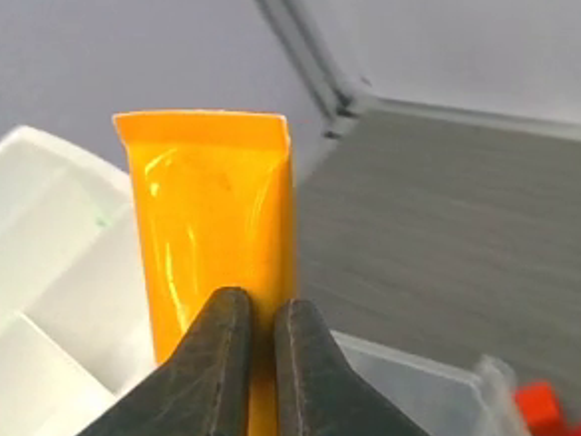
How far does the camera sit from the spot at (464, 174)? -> ~26.3 in
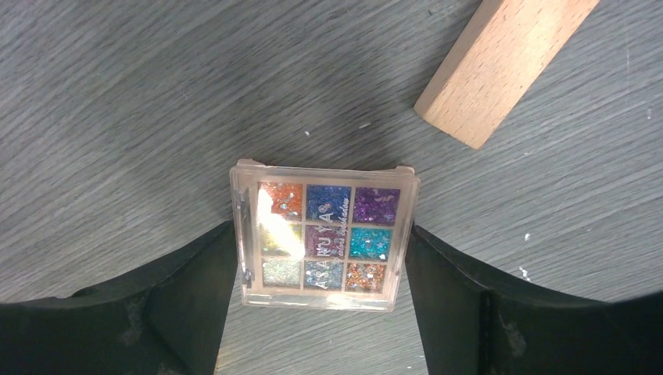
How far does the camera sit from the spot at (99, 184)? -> ~5.5 in
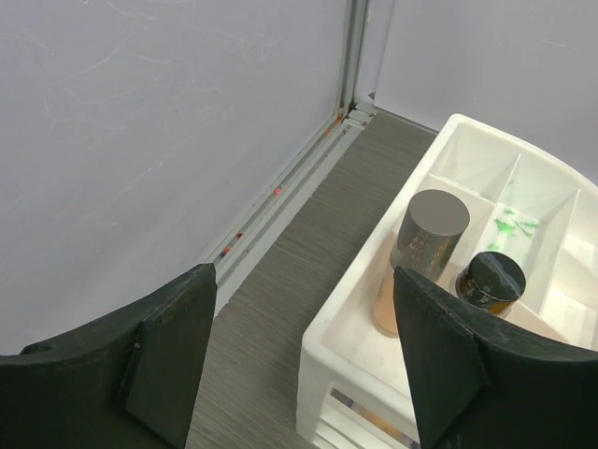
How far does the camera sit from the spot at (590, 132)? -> ~23.1 in
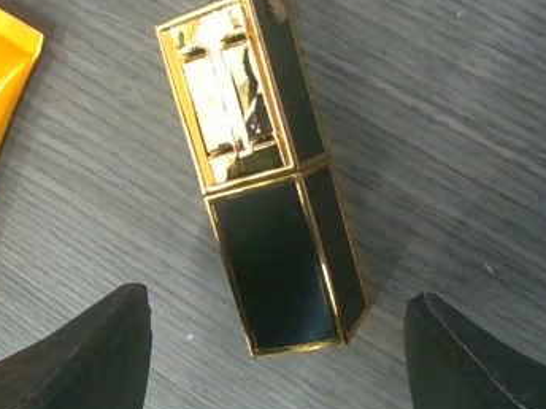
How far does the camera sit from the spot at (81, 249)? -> ~7.3 in
